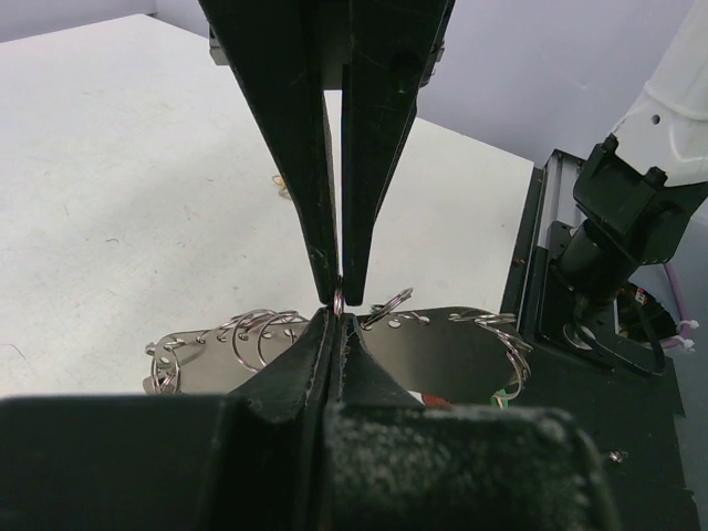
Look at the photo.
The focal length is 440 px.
From the viewpoint of this photo, point (367, 133) is 4.3 inches away.
The image puts point (144, 146) at a depth of 18.3 inches.
From the viewpoint of this photo, point (79, 76) is 21.4 inches away.
The segment joining point (367, 133) and point (38, 235) has a length of 13.9 inches.
Along the camera's viewing axis, point (321, 336) is 4.5 inches out.
